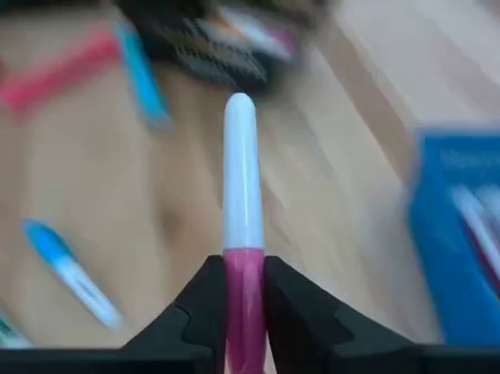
Prompt: In image coordinates where y increases downward, which object has the bigger y value: the blue-capped marker at <50, 245> or the green marker at <7, 336>?
1) the blue-capped marker 2) the green marker
Response: 2

Prompt: Say the blue-capped marker at <50, 245> is blown rightward. Does it drift toward the edge or the middle of the image?
1) the edge 2) the middle
Response: 2

